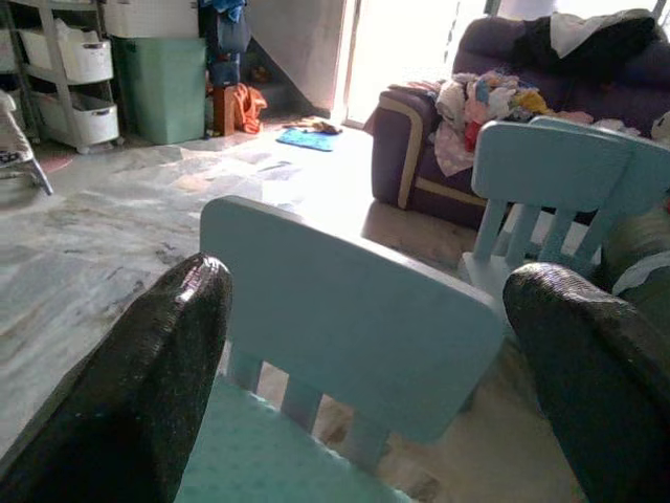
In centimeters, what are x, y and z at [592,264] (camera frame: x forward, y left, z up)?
(122.1, -73.3, -5.5)

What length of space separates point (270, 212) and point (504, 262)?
0.87 m

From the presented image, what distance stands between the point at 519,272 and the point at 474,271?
1052 millimetres

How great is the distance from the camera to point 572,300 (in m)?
0.08

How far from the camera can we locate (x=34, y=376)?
100.6cm

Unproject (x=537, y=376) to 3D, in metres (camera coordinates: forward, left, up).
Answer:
(0.092, -0.043, -0.028)

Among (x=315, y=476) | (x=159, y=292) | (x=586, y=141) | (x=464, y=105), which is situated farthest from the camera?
(x=464, y=105)

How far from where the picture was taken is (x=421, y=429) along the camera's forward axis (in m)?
0.45

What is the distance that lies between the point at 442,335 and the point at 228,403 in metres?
0.24

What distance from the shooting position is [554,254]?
3.784 feet

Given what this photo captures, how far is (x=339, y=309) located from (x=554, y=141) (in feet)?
2.68

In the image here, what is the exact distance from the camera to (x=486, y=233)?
1.12 meters

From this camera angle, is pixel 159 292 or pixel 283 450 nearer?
pixel 159 292

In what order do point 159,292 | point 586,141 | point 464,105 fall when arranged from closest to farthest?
point 159,292 < point 586,141 < point 464,105

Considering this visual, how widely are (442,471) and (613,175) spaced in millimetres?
814

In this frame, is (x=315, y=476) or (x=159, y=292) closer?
(x=159, y=292)

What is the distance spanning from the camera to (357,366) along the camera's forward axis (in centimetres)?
46.5

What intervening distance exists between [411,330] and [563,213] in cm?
87.4

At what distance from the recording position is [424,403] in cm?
44.1

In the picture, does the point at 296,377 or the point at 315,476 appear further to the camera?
the point at 296,377

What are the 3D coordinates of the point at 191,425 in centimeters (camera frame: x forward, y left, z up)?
(7.8, 2.7, -3.3)

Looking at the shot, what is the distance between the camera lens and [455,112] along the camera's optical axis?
70.58 inches

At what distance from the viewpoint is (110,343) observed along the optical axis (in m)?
0.07
